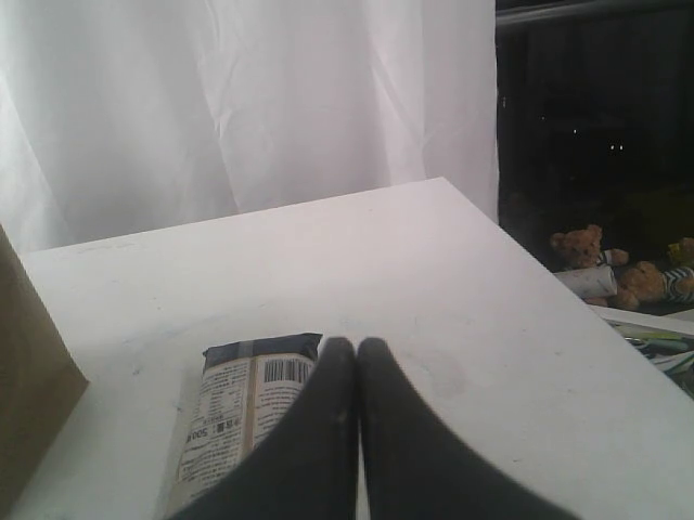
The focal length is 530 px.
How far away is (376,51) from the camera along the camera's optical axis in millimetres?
779

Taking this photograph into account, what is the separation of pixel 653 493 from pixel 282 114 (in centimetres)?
65.0

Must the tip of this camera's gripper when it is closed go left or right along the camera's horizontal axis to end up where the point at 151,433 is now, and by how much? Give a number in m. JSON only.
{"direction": "left", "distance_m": 0.140}

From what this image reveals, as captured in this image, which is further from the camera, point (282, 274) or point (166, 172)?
point (166, 172)

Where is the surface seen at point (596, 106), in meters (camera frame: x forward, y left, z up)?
(1.916, -0.892, 0.467)

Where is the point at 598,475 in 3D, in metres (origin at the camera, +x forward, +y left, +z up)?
(0.311, -0.145, -0.137)

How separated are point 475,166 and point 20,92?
672mm

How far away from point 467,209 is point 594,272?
3.906ft

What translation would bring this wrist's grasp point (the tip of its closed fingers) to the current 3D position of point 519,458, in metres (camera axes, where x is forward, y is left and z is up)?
(0.208, -0.106, -0.103)

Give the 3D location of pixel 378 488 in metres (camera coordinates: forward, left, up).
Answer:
(0.066, -0.004, -0.031)

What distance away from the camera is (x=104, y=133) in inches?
29.97

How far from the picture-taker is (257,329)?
49.1 centimetres

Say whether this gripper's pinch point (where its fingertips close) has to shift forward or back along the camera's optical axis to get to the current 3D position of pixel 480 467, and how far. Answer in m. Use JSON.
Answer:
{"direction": "back", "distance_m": 0.051}

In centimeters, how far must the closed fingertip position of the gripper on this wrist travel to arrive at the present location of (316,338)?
32.5

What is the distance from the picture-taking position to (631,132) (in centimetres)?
199.8

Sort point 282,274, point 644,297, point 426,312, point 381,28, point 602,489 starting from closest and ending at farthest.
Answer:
point 602,489 → point 426,312 → point 282,274 → point 381,28 → point 644,297

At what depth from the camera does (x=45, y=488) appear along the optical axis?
1.168 ft

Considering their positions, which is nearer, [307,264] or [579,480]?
[579,480]

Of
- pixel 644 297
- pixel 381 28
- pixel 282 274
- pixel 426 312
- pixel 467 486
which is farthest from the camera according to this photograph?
pixel 644 297

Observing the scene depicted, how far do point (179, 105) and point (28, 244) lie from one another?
0.312 m

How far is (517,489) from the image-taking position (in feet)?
0.210

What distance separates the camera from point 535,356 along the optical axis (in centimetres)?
40.9

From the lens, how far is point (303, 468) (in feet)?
0.230

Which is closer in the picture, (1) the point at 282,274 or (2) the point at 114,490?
(2) the point at 114,490

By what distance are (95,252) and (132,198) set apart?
13.3 centimetres

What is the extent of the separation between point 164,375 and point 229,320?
8.4 centimetres

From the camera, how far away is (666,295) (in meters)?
1.585
